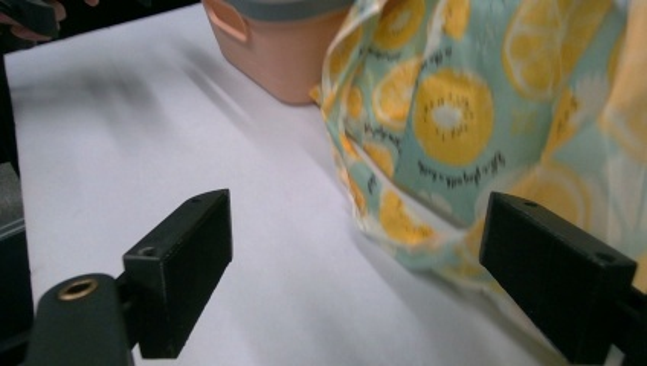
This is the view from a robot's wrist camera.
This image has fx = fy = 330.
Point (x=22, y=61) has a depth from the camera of 43.5 centimetres.
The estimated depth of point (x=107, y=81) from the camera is 36.6 centimetres.
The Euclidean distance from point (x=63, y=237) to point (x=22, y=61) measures 37.2 centimetres.
